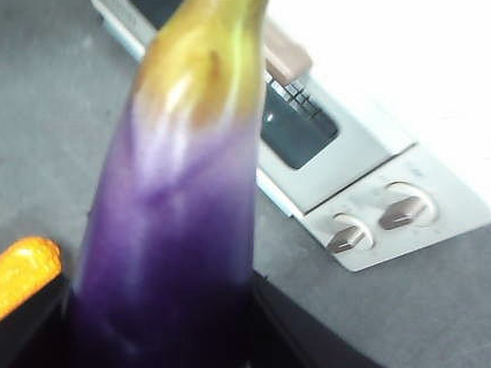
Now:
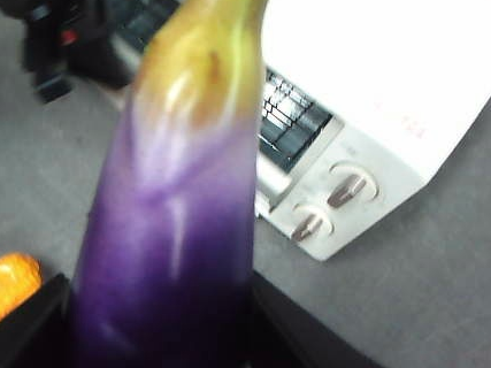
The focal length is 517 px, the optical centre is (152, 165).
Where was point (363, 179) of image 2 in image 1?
[424, 203]
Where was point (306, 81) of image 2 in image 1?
[380, 93]
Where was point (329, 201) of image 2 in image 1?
[381, 221]
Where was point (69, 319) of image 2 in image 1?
on the gripper
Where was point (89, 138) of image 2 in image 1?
[118, 113]
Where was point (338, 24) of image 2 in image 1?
[419, 28]
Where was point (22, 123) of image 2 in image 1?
[48, 90]
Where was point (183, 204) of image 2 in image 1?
moved
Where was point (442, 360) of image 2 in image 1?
out of view
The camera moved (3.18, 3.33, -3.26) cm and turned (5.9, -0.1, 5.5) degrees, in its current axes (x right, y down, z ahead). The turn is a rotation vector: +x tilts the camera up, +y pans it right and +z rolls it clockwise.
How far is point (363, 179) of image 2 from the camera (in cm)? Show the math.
Match in image 1: (424, 203)
Lens distortion: small
With the camera's turn undone = (424, 203) rotated by (-5.9, 0.1, -5.5) degrees = (433, 230)
Parallax in x = 433 - 363 = 70 px
Pixels from centre = 433 - 152 = 281 px
Depth = (focal length * move right - pixels from centre * move ahead) / parallax = (517 * 3.18 - 281 * (-3.26)) / 70 = (1644.06 - (-916.06)) / 70 = 2560.12 / 70 = 36.6 cm
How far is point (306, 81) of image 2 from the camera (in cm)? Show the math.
Match in image 1: (380, 93)
Lens distortion: small
With the camera's turn undone = (380, 93) rotated by (-5.9, 0.1, -5.5) degrees = (373, 125)
Parallax in x = 373 - 306 = 67 px
Pixels from centre = 373 - 152 = 221 px
Depth = (focal length * move right - pixels from centre * move ahead) / parallax = (517 * 3.18 - 221 * (-3.26)) / 67 = (1644.06 - (-720.46)) / 67 = 2364.52 / 67 = 35.3 cm
